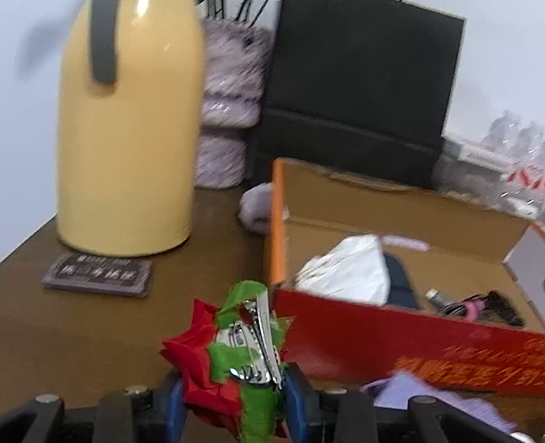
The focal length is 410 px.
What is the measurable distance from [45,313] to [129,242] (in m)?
0.108

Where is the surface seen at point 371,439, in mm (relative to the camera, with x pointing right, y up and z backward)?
(22, -44, -74)

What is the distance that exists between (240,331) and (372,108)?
46.8 cm

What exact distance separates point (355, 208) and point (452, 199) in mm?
114

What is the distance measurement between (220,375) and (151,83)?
0.842 feet

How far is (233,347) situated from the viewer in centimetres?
13.2

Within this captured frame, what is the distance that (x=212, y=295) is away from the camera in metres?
0.327

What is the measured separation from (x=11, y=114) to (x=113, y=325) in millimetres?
599

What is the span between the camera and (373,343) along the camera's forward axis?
23.4 cm

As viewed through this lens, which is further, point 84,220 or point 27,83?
point 27,83

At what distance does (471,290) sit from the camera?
15.51 inches

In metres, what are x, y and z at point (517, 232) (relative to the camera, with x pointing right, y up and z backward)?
(0.306, -0.004, -0.444)

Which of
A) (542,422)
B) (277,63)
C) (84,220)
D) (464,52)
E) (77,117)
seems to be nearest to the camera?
(542,422)

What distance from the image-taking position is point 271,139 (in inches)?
21.89

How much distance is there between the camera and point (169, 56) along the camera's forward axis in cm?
31.0

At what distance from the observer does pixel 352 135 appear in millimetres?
550

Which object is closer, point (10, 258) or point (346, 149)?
point (10, 258)

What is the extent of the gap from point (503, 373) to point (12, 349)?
1.123 feet

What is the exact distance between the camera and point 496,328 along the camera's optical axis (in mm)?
226

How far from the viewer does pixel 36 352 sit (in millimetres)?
222

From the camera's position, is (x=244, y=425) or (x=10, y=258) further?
(x=10, y=258)

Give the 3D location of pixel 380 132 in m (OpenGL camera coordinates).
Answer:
(0.150, 0.126, -0.548)

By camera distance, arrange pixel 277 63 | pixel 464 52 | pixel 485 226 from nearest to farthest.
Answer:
1. pixel 485 226
2. pixel 277 63
3. pixel 464 52
